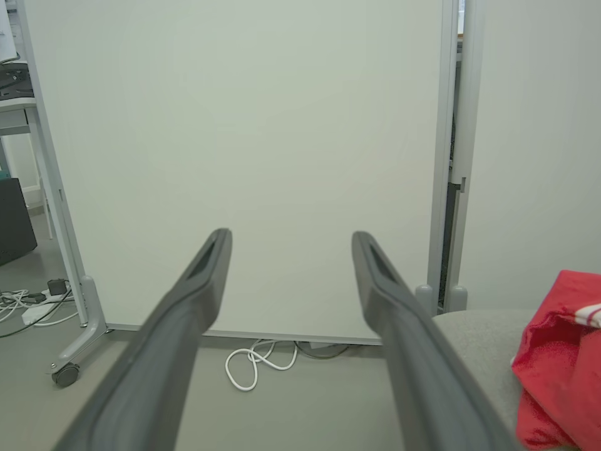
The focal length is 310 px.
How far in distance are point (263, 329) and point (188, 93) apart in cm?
64.2

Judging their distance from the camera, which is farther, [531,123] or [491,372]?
[531,123]

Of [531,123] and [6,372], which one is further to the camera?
[6,372]

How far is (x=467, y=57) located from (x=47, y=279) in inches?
75.96

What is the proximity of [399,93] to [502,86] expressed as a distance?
0.200 metres

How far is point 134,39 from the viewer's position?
2.213 ft

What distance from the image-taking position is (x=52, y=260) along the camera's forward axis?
1.721m

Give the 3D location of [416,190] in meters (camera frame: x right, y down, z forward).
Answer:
(0.258, -0.079, 0.690)

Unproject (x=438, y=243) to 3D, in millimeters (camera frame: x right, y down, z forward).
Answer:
(321, 42, 722)

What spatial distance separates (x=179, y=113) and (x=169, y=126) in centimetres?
4.2

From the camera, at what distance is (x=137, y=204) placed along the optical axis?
2.632 ft

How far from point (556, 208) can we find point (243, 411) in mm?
838

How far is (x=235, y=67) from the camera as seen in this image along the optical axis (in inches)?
26.13

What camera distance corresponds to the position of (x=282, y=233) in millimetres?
767

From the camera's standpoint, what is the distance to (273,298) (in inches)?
32.61

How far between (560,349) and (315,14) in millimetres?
671

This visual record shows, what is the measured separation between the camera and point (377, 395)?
74.2 centimetres

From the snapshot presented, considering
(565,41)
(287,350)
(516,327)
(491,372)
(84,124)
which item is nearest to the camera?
(491,372)

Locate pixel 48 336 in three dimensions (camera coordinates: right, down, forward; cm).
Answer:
(-87.2, 38.5, 100.8)

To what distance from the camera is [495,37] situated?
0.577 metres

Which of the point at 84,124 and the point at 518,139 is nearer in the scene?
the point at 518,139

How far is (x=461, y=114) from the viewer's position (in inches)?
24.96

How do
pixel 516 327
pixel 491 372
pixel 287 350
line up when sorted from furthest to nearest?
pixel 287 350 → pixel 516 327 → pixel 491 372
